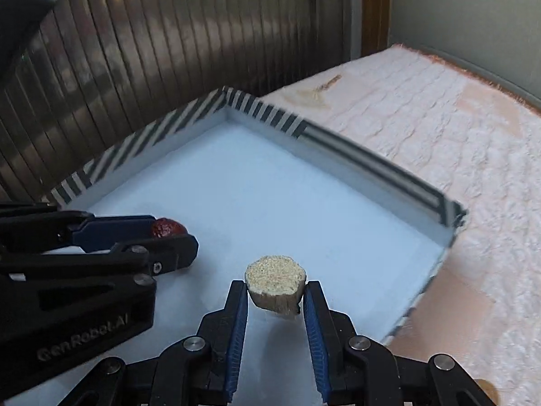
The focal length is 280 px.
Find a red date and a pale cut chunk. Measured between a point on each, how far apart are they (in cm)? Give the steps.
Red date: at (163, 227), depth ≈ 15.4 cm
Pale cut chunk: at (276, 281), depth ≈ 11.3 cm
Offset across the image ≈ 6.7 cm
Depth offset = 15.4 - 11.3 = 4.1 cm
Total distance = sqrt(offset across the image^2 + depth offset^2) = sqrt(6.7^2 + 4.1^2) = 7.9 cm
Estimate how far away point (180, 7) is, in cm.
28.2
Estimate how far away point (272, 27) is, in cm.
39.7
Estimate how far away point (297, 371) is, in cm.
11.9
